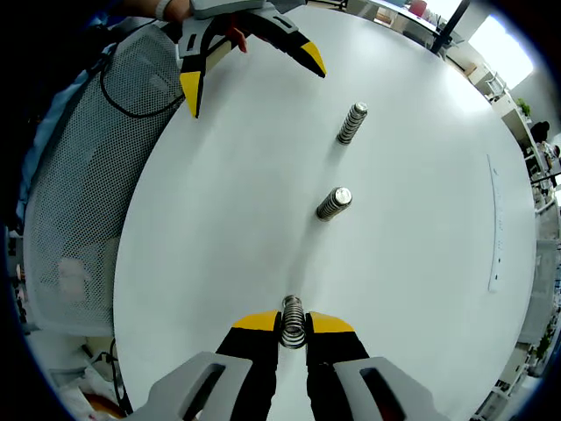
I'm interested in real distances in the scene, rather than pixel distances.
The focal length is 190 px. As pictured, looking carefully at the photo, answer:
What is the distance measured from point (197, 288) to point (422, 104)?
0.424 metres

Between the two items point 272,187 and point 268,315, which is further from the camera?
point 272,187

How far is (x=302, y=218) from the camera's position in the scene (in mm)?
174

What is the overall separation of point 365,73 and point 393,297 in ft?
1.092

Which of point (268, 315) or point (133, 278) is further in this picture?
point (133, 278)

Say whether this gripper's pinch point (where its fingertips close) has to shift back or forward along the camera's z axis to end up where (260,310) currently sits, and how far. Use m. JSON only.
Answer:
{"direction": "forward", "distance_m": 0.035}

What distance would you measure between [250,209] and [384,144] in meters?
0.175

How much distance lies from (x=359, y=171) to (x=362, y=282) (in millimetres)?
116

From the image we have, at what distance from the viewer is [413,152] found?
0.192 m

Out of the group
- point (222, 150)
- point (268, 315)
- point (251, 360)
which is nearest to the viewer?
point (251, 360)

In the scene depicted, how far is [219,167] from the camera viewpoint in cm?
17.8

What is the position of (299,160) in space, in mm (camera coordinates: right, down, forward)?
(11, -64, 182)

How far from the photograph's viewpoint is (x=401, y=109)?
0.670 ft

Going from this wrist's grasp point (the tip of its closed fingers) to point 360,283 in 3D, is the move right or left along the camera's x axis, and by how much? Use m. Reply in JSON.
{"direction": "right", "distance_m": 0.067}

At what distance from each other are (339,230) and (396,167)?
0.109 meters

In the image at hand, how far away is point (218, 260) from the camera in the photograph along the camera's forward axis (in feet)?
0.542

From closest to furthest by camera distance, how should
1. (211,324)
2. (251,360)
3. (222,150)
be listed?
1. (251,360)
2. (211,324)
3. (222,150)

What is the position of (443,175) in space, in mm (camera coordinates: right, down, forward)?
(223, -68, 191)

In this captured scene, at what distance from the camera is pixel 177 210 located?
17.0 centimetres

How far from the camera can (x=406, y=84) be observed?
0.714 feet

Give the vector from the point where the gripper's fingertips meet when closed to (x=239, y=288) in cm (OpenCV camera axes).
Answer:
(-5.0, 0.0, 3.7)

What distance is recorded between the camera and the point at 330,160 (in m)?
0.184

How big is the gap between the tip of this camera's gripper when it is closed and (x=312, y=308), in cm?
4.5

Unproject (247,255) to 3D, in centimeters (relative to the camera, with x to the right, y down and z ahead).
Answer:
(-3.8, 3.0, 16.7)

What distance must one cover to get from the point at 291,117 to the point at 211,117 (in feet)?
0.321

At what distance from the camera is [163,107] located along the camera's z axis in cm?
18.8
